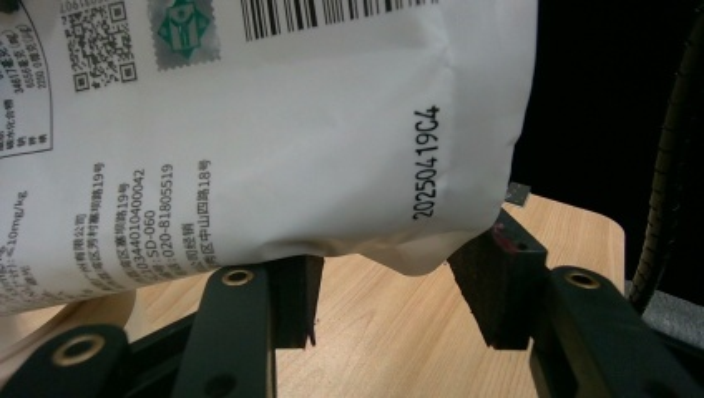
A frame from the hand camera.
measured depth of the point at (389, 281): 24.9 centimeters
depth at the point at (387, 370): 19.0 centimeters
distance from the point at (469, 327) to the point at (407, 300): 4.0 centimeters
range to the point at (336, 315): 22.1 centimeters
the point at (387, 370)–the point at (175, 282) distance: 14.9 centimeters
